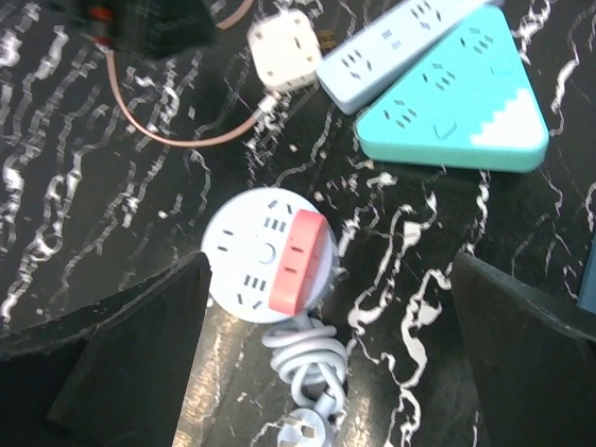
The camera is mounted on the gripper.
The gap from the gripper tips to the round white socket hub at 247,234 is around 17.6 centimetres.
The left/right displacement of the teal triangular power strip at 463,109 relative to the tool tip is 9.6 centimetres to the right.
The distance between the camera and the teal triangular power strip at 463,109 comes out to 30.1 centimetres.
Right now, the plug at 305,435 is 18.1 centimetres from the gripper tips.
